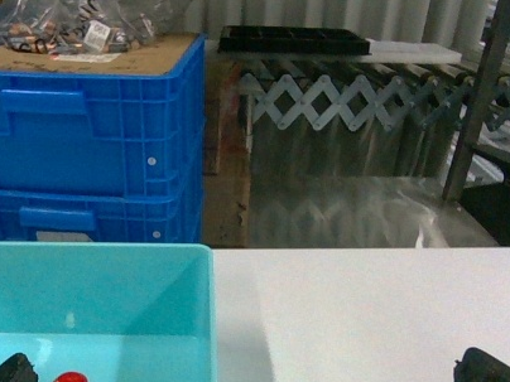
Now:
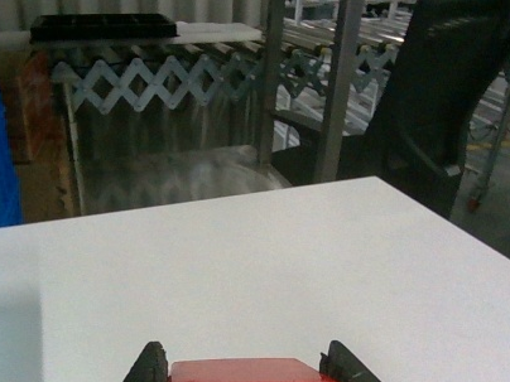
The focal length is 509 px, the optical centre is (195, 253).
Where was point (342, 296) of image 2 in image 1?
out of view
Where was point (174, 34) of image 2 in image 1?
[366, 52]
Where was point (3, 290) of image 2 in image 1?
[225, 324]
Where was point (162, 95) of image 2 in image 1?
[344, 115]
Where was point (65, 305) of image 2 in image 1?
[294, 355]
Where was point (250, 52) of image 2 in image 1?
[447, 76]
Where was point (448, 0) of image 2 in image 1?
out of view
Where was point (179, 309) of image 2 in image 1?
out of view
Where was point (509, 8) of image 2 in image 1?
out of view
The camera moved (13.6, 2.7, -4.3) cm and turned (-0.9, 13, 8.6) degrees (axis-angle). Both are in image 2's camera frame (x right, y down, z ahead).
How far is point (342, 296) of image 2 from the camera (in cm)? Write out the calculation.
In image 1: out of view, so can't triangulate
Estimated depth ≈ 57.2 cm
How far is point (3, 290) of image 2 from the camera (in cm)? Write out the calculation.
In image 1: (225, 324)
Lens distortion: small
With the camera's turn undone = (225, 324) rotated by (0.9, -13, -8.6) degrees = (119, 320)
Disparity in x = 119 − 3 = 116 px
Pixels from centre = 119 − 195 = -76 px
Depth = (focal length × move right − pixels from centre × move ahead) ÷ disparity = (509 × 13.6 − (-76) × (-4.3)) ÷ 116 = (6922.4 − 326.8) ÷ 116 = 6595.6 ÷ 116 = 56.9 cm
